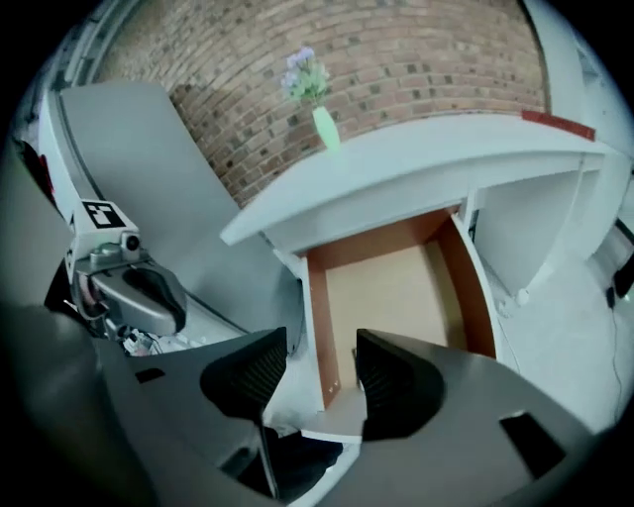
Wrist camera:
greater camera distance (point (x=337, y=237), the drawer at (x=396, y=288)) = the drawer at (x=396, y=288)
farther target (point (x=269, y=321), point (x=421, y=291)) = point (x=269, y=321)
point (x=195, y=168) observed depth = 497 mm
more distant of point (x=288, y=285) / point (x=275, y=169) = point (x=288, y=285)
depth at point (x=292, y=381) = 737 mm
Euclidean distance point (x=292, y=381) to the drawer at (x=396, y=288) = 879 mm
